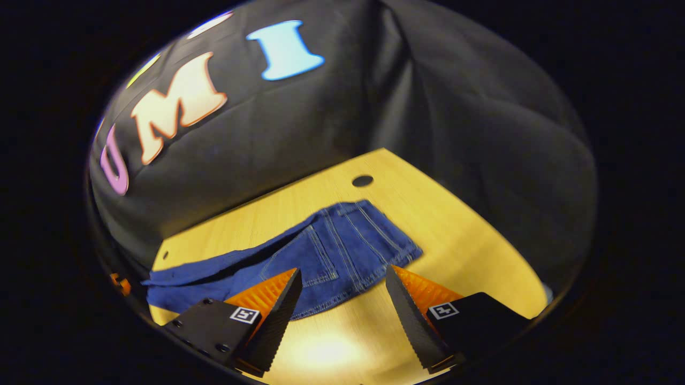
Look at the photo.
Is the spot at [291, 162] more distant from the camera than 90cm?
No
is the spot at [433, 144] more distant from the lens than the spot at [458, 233]
Yes
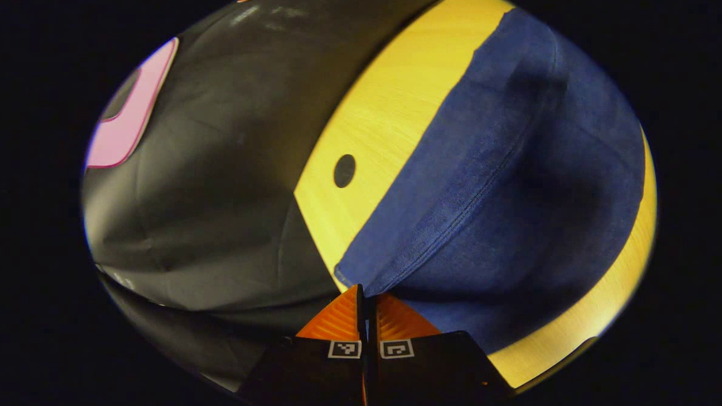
Is the spot at [387, 103] more distant from the camera than 40cm?
No
is the spot at [403, 314] more distant from the lens than the spot at [215, 165]
No
